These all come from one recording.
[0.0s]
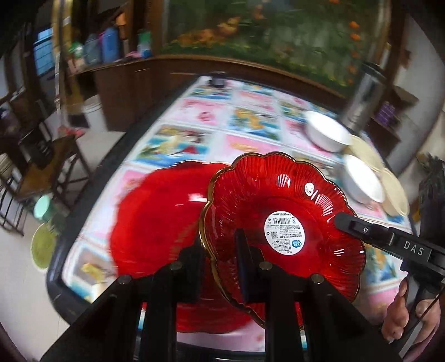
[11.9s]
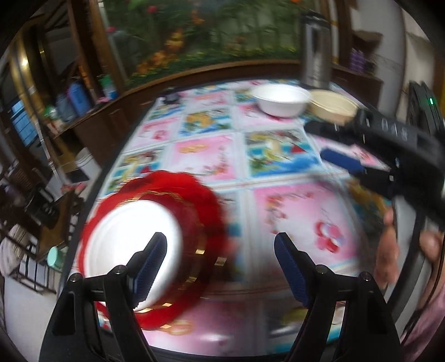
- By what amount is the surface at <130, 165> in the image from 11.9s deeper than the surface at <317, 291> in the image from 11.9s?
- Around 28.0 cm, I think.
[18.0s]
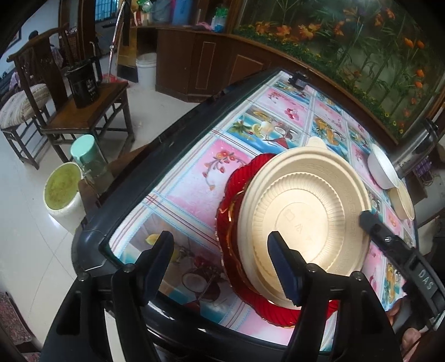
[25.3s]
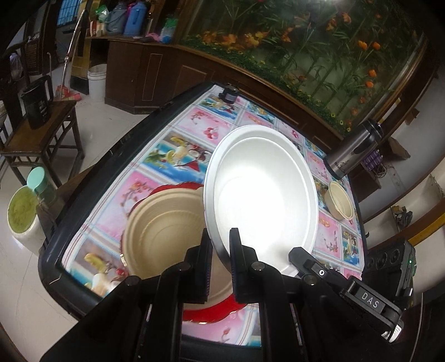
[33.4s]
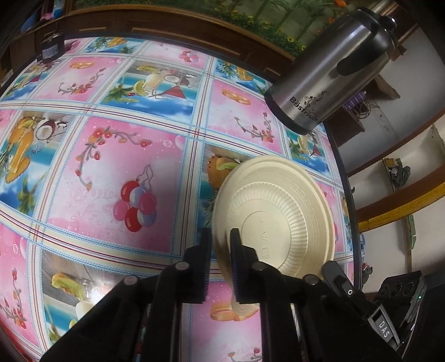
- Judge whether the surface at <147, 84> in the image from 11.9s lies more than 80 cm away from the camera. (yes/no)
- Yes
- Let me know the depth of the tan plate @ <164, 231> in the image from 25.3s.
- 18.9 cm or so.
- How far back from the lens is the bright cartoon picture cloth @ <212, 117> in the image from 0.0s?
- It's about 37.8 cm away.
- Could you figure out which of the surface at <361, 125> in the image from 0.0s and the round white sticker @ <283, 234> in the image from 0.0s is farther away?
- My answer is the surface at <361, 125> in the image from 0.0s.
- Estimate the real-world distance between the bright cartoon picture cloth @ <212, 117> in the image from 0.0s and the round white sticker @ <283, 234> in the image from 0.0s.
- 32.5 cm or so.
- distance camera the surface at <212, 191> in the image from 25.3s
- Its depth is about 12.3 cm.
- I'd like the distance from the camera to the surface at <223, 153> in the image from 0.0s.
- 30.5 cm or so.
